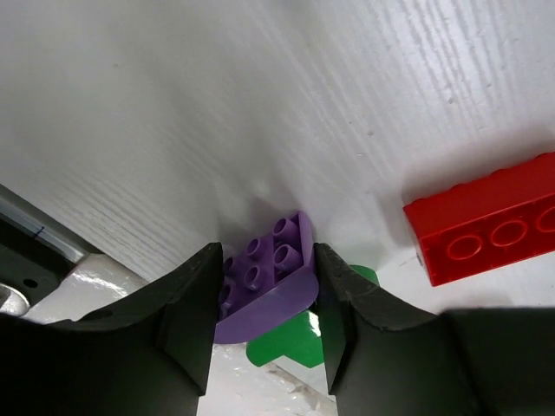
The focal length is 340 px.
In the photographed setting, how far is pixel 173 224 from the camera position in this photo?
147mm

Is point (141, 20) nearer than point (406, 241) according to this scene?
Yes

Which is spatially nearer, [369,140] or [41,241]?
[369,140]

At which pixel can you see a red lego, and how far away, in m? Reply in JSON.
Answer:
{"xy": [486, 230], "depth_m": 0.126}

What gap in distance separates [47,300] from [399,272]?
0.181 meters

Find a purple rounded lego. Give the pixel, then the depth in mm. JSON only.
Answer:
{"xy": [270, 279], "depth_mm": 130}

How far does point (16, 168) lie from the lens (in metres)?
0.129

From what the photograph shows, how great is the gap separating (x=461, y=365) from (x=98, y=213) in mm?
145

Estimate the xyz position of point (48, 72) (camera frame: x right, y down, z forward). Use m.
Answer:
(-0.074, -0.045, 0.108)

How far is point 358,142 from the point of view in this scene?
12.5 centimetres

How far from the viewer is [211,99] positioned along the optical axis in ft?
0.374

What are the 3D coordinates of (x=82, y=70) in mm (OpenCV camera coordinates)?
(-63, -46, 107)

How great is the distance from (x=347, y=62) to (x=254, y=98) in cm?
3.2

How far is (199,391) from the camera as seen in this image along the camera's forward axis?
0.353 feet

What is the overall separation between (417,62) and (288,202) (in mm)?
68

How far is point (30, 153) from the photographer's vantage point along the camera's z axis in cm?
12.5

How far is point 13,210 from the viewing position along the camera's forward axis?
0.143m

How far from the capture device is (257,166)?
0.130 metres

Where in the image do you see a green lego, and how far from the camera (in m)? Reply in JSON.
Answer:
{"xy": [290, 344], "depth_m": 0.152}

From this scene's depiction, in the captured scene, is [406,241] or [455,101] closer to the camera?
[455,101]
